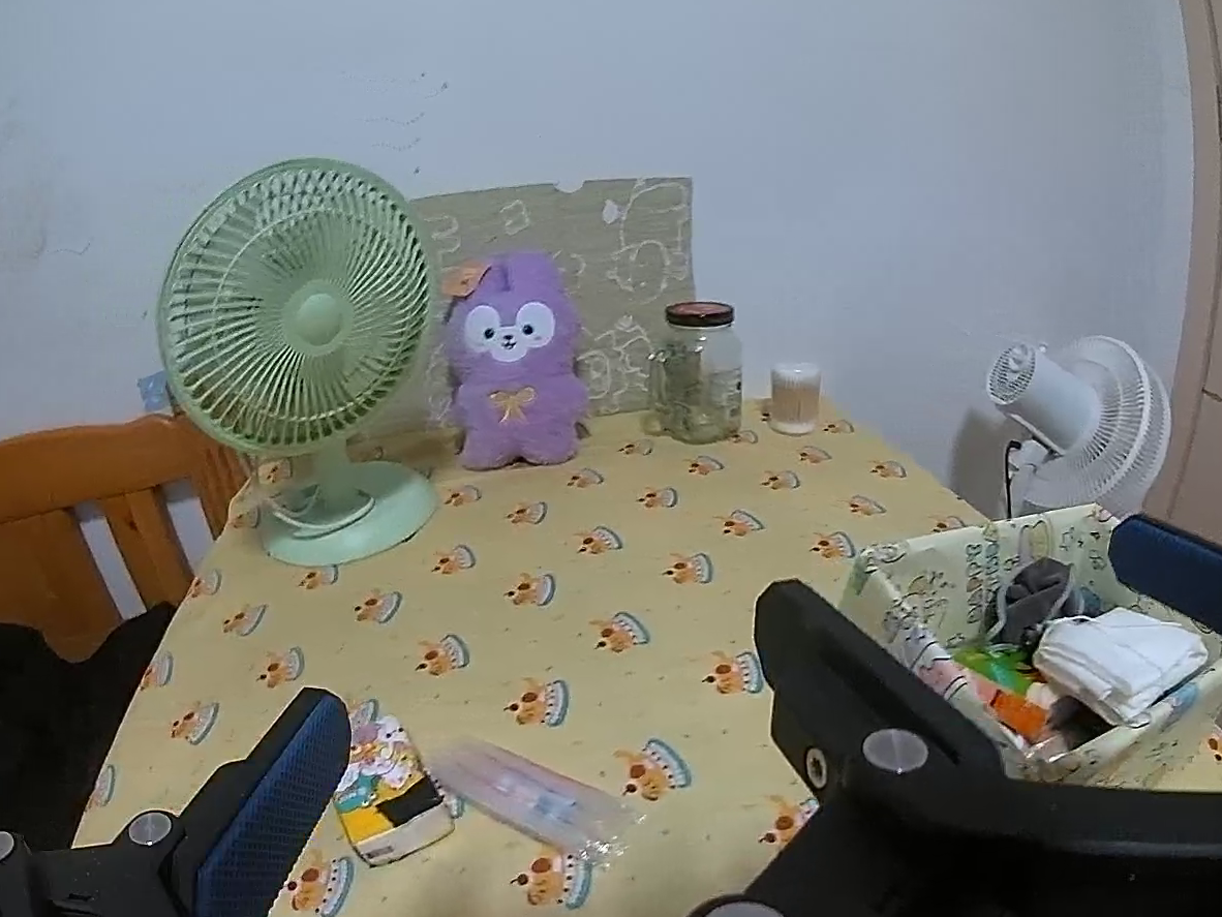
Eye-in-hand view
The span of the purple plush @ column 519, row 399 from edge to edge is 12 cm.
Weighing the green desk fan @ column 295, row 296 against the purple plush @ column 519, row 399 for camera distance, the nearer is the green desk fan.
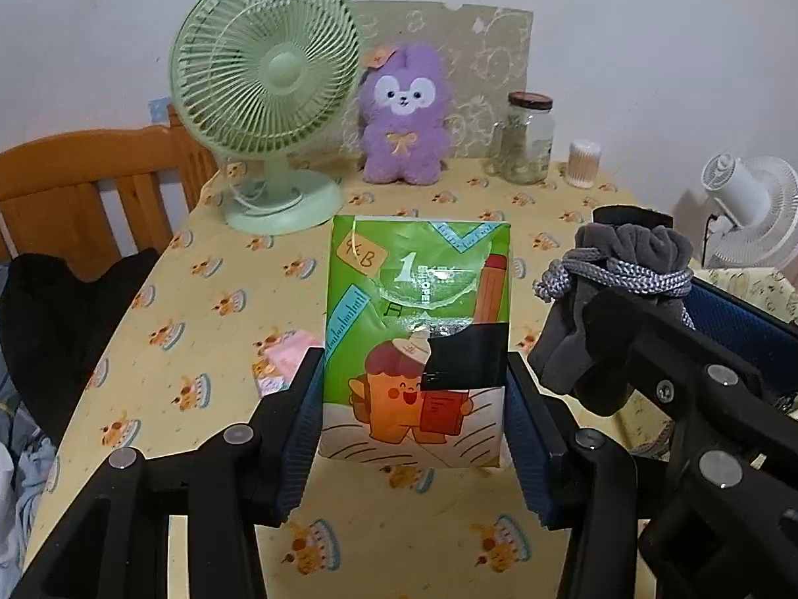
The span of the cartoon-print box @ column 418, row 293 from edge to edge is 5 cm.
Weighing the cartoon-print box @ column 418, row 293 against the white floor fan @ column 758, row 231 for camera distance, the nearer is the cartoon-print box.
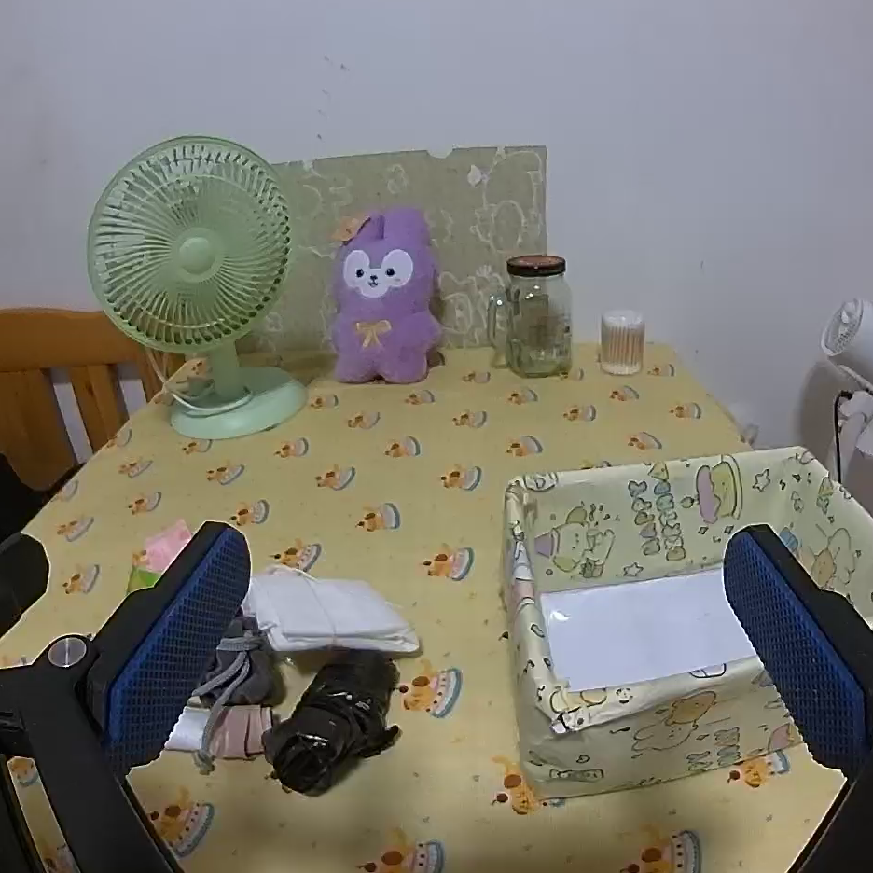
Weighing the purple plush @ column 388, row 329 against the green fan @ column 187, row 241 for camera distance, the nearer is the green fan.
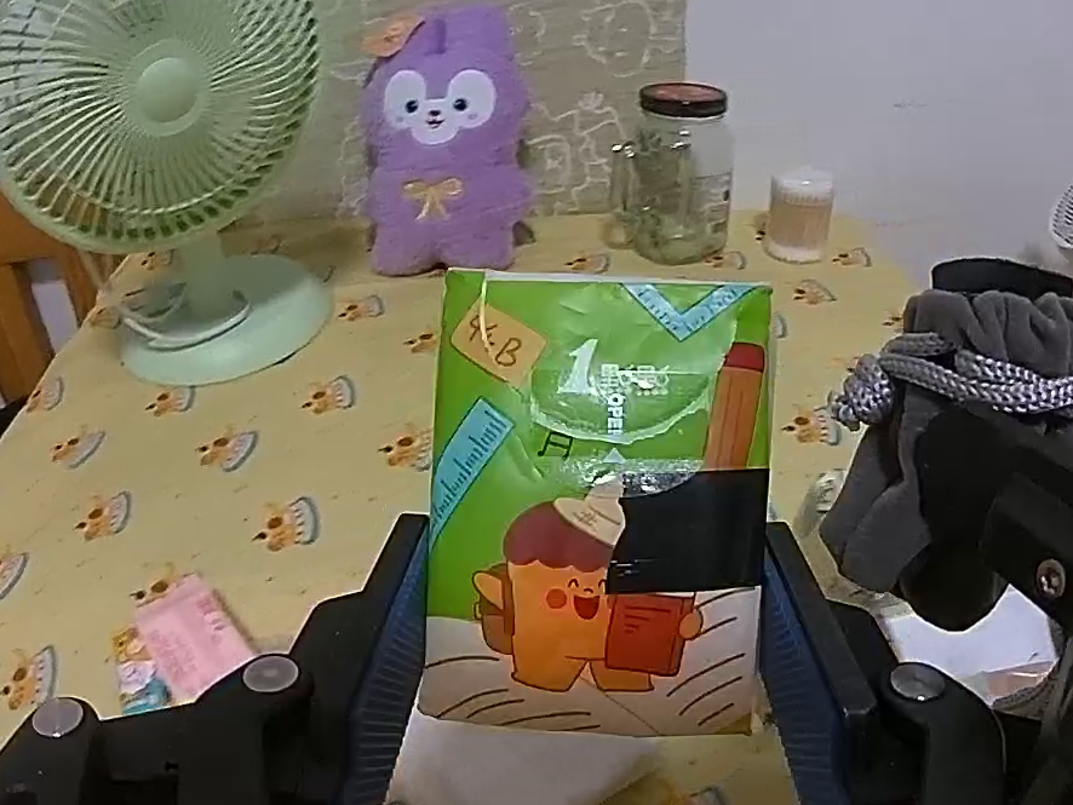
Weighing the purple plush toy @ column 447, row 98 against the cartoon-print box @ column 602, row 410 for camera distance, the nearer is the cartoon-print box.
